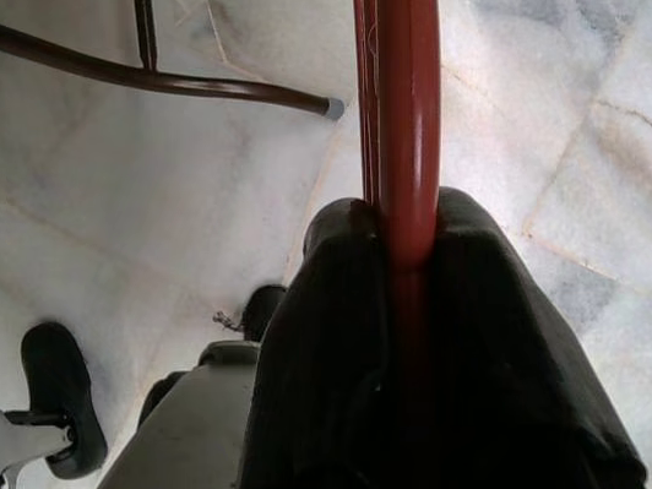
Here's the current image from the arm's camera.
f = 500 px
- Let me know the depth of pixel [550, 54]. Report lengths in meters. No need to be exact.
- about 0.64 m
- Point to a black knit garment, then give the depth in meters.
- black knit garment not found
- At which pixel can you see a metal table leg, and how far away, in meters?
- [114, 66], 0.47 m
